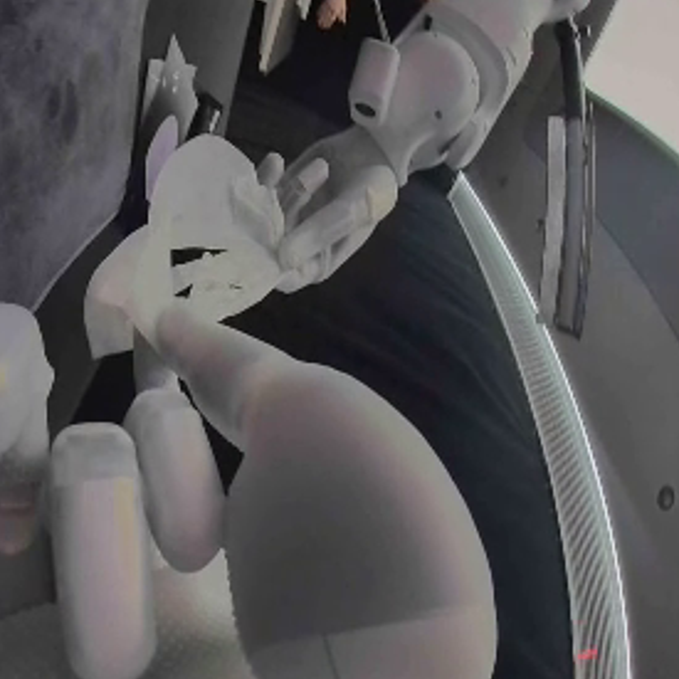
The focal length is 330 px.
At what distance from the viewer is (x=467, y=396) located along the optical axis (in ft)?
4.504

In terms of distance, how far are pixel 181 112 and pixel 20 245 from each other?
0.925 feet

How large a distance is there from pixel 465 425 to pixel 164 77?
4.176ft

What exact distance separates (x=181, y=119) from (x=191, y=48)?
7.4 centimetres

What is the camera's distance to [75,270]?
205 millimetres

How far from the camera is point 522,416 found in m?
1.539

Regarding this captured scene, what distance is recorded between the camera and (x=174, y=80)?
0.293 metres

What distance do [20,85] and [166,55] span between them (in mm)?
203

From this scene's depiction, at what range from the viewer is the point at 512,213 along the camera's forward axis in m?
2.274

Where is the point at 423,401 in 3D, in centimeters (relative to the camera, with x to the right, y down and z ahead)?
(30.9, 17.0, 120.8)

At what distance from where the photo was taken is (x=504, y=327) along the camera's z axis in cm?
201.9

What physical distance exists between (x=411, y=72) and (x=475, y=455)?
117.8cm

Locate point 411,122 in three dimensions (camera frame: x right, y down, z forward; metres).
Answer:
(0.056, -0.122, 0.225)

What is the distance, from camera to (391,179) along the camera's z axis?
238 millimetres

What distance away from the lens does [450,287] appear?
6.247 ft

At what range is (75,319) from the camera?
0.730 ft

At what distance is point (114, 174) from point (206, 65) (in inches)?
10.15

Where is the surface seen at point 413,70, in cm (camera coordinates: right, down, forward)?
(5.9, -14.5, 20.8)
